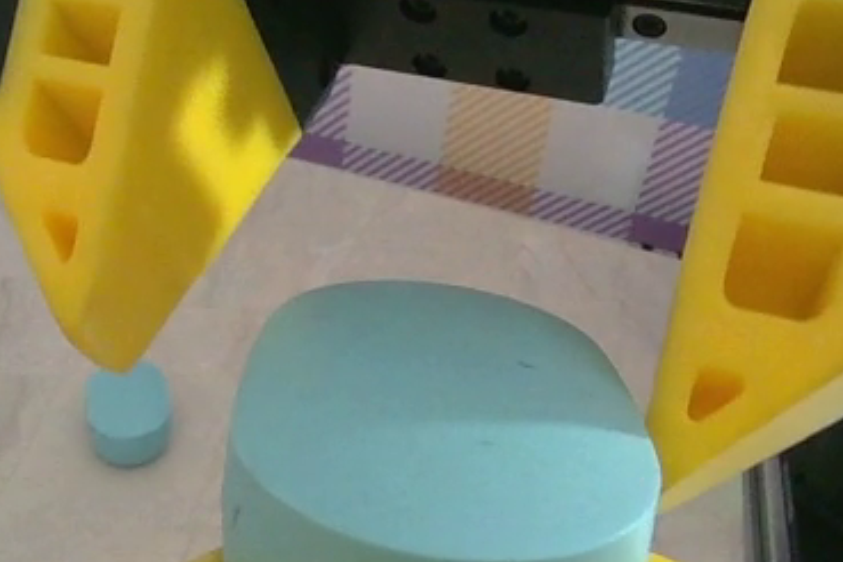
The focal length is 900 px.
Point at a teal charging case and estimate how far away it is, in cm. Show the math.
Position in the image: (442, 508)
Endpoints: (225, 495), (649, 548)
Span in the image = sqrt((649 - 225)^2 + (548 - 495)^2) = 427 px
Actual span: about 3.4 cm
Depth = focal length * actual span / span in the image = 900 * 3.4 / 427 = 7.2 cm
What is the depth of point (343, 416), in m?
0.07
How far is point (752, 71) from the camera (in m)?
0.09
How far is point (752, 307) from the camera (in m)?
0.10
